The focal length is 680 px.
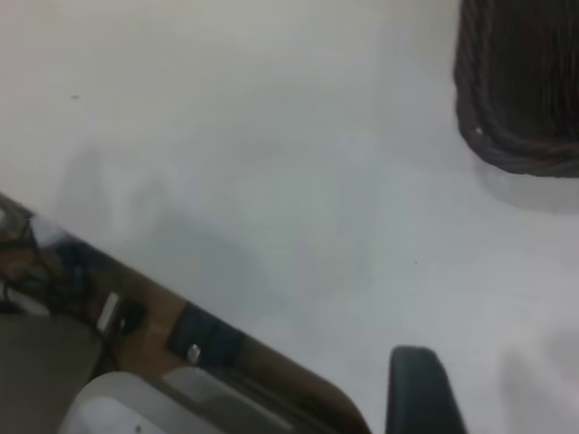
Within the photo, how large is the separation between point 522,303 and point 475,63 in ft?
0.47

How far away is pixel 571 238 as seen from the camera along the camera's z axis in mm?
378

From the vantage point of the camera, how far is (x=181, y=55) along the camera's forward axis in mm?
483

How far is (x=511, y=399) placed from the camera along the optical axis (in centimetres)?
37.2

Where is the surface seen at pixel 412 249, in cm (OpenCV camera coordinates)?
(7.3, 2.0, 40.5)

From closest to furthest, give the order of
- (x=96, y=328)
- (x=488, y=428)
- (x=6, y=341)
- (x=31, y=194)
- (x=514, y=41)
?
(x=514, y=41) < (x=488, y=428) < (x=31, y=194) < (x=6, y=341) < (x=96, y=328)

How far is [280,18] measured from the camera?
1.520 ft

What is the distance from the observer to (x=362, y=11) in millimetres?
445

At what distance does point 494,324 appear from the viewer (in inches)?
15.05

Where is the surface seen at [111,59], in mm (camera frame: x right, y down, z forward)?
(-131, -116, 502)

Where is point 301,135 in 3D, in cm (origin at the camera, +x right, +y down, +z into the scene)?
(0.8, -5.3, 44.2)

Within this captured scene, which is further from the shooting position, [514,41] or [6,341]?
[6,341]

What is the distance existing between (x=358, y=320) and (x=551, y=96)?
0.546 feet

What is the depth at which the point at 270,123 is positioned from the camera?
45.1cm

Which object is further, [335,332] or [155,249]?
[155,249]

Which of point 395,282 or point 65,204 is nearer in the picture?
point 395,282

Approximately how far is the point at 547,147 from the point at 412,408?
216 mm

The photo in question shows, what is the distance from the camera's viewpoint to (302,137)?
1.448 ft

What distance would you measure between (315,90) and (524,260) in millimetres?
167

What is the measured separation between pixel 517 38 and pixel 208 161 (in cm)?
21.0

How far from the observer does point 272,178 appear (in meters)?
0.44

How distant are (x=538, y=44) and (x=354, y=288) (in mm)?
170

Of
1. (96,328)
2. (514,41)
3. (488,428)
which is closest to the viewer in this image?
(514,41)
